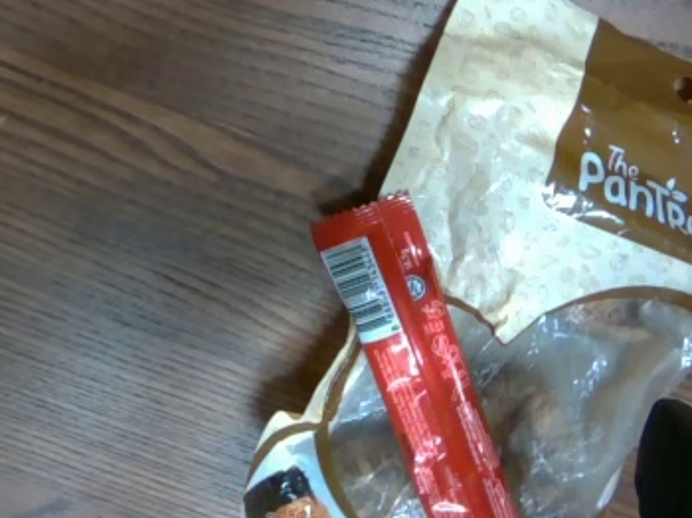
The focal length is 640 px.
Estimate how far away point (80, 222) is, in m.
0.219
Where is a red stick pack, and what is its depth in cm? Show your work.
Pixel: (370, 240)
Endpoints: (386, 405), (468, 376)
Size in pixels = √((468 − 386)² + (405 − 376)²) = 87 px
Actual size ≈ 2.7 cm
Distance = focal length × actual size ÷ size in pixels = 640 × 2.7 ÷ 87 = 19.9 cm
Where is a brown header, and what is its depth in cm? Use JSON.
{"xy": [665, 141], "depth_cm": 19.4}
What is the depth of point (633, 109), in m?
0.193
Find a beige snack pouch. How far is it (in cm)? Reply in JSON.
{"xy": [633, 196], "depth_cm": 19.2}
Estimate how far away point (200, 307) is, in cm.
22.9
